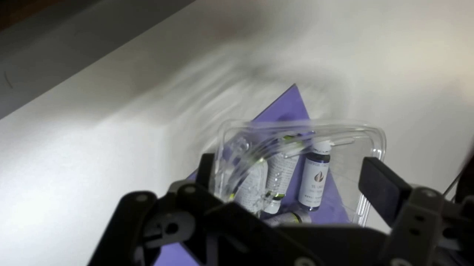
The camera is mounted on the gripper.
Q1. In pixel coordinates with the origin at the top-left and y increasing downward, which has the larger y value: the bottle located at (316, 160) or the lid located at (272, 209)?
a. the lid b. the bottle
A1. a

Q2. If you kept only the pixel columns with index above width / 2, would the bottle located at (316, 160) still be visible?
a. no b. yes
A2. b

